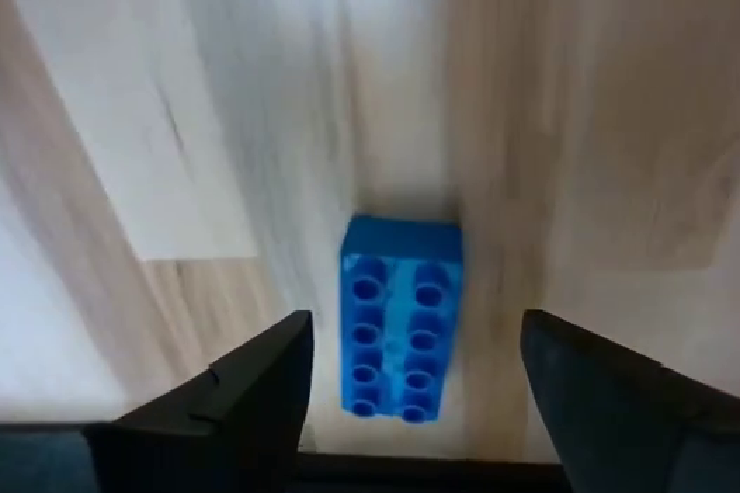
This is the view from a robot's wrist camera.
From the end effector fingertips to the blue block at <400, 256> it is 0.8 in.
